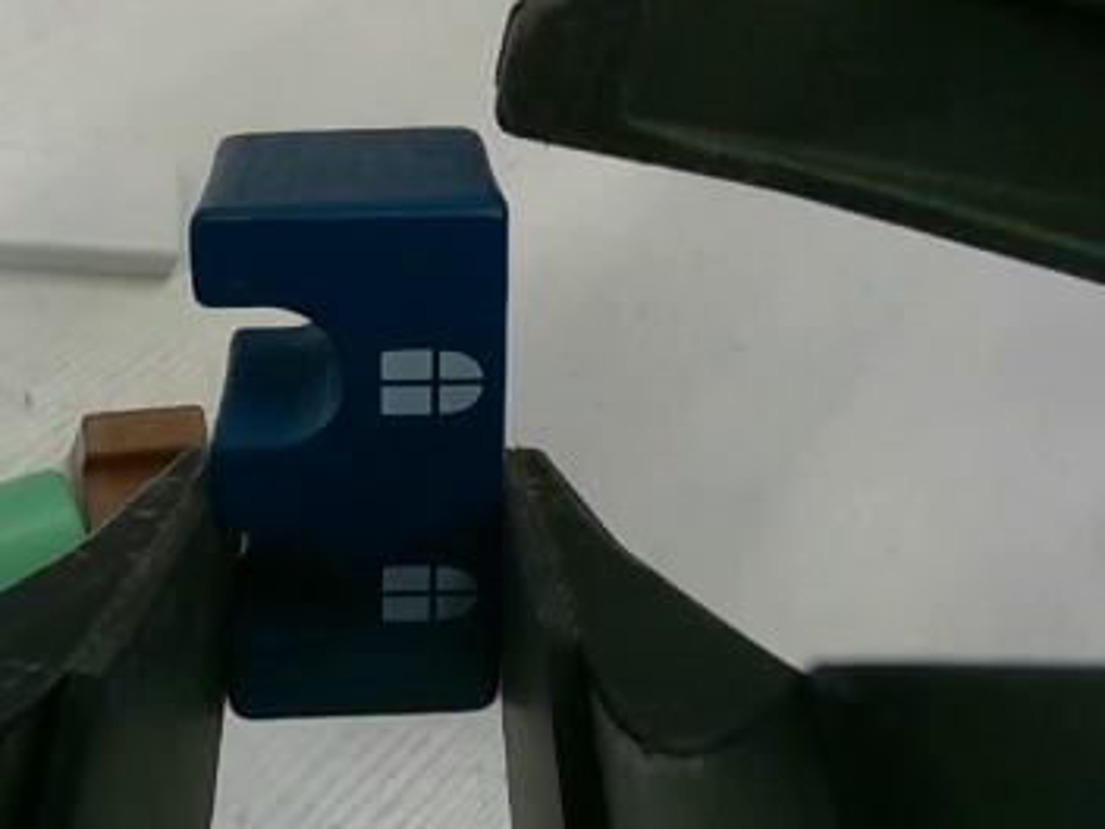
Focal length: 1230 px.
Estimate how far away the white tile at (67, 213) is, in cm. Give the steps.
Physical size ~ 3.4 cm
Edge pixels: (63, 270), (72, 148)
Apparent size = sqrt((72 - 63)**2 + (270 - 148)**2) = 122 px
Depth = focal length * physical size / apparent size = 1230 * 3.4 / 122 = 34.3 cm
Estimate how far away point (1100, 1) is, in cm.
11.3
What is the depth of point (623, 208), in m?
0.416
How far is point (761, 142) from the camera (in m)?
0.121
